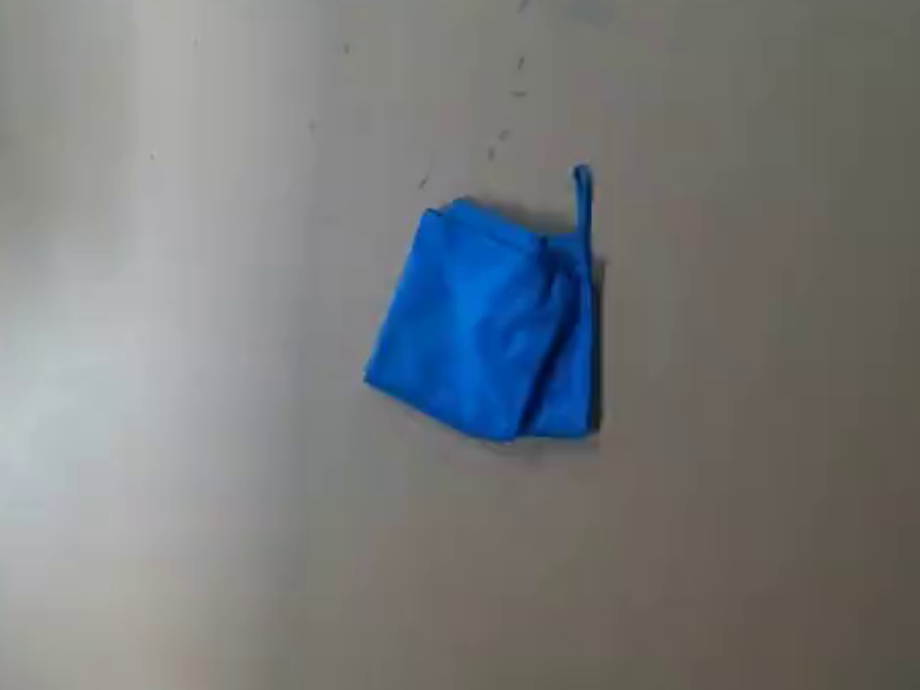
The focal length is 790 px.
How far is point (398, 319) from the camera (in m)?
0.562
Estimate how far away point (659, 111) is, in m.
0.534
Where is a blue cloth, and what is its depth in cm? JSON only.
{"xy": [492, 325], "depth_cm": 54.7}
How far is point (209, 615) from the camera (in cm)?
63.3
